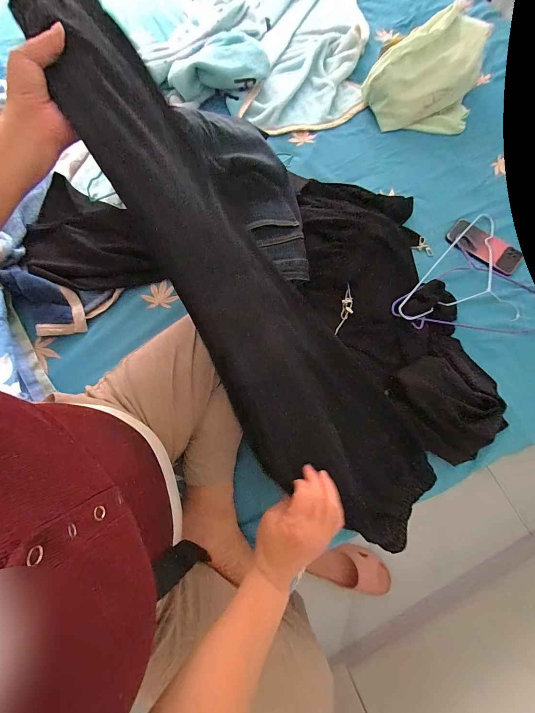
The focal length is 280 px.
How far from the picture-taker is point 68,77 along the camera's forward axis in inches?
12.12

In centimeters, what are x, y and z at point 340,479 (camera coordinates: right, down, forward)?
(11.9, 20.3, 48.5)

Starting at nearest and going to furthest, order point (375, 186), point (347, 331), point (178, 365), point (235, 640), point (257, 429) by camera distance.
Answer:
point (235, 640) < point (178, 365) < point (257, 429) < point (347, 331) < point (375, 186)

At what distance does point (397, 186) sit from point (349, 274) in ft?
1.102

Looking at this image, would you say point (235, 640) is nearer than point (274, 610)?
Yes

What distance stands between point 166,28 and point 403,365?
1353 mm

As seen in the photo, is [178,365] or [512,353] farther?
[512,353]

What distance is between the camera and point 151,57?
0.766m

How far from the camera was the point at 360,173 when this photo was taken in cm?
72.9

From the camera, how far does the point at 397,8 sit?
0.924m

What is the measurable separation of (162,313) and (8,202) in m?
0.313

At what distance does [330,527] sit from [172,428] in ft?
0.886

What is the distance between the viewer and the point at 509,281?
2.116ft

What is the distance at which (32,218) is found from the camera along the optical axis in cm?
61.2

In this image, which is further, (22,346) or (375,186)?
(375,186)

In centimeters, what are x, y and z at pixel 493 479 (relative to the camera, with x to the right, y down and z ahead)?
(90.2, 48.8, 120.4)

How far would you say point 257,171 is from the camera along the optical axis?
22.68 inches

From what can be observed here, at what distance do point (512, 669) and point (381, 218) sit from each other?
988 millimetres

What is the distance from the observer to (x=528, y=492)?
110.6 cm

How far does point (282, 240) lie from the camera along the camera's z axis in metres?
0.583

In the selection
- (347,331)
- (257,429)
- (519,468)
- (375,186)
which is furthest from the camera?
(519,468)

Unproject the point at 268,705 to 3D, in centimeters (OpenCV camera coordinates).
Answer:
(-0.1, 48.4, 41.4)

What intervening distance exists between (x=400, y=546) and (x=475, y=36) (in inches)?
44.60
